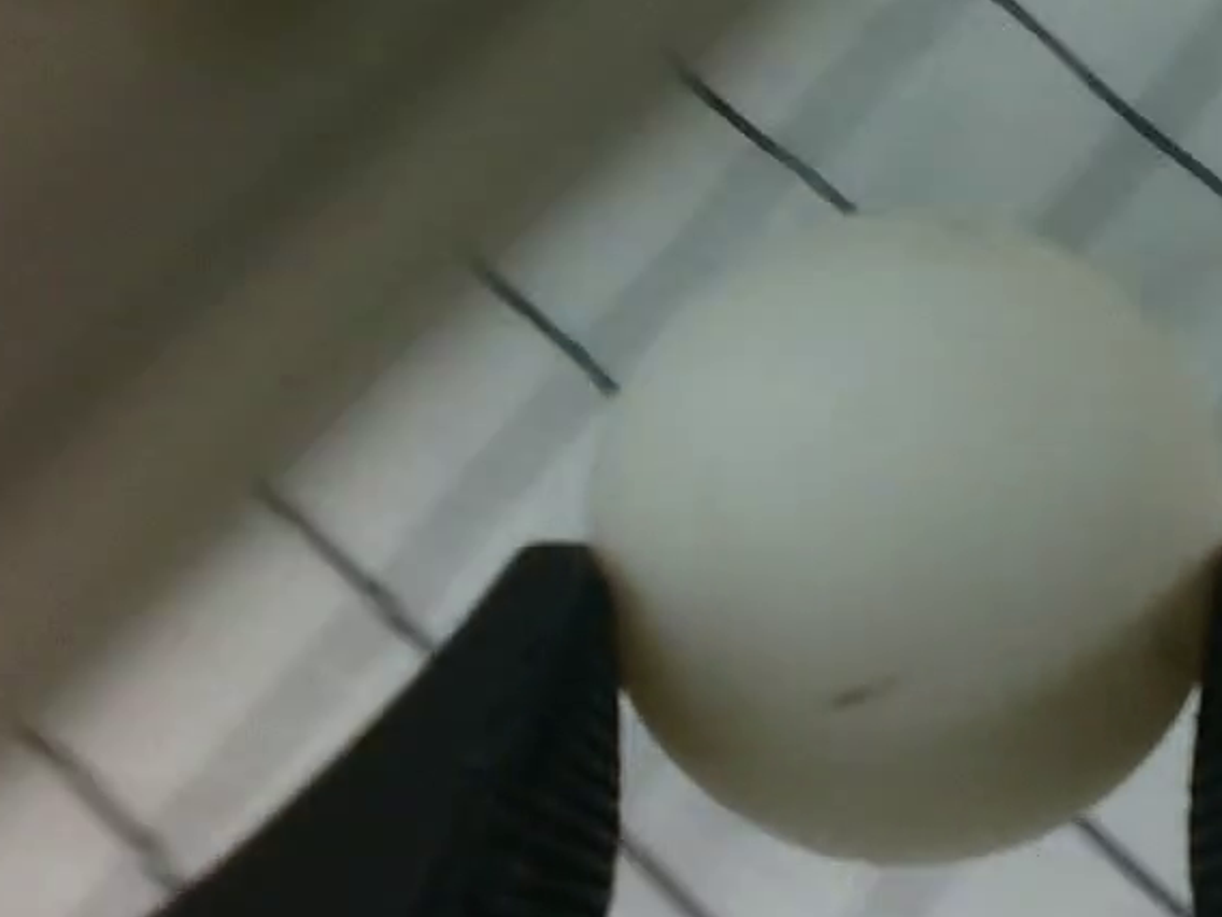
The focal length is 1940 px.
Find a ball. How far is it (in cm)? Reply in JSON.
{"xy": [908, 494], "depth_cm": 11.6}
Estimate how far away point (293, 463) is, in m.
0.30
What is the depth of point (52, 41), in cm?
31.9
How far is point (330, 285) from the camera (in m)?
0.21
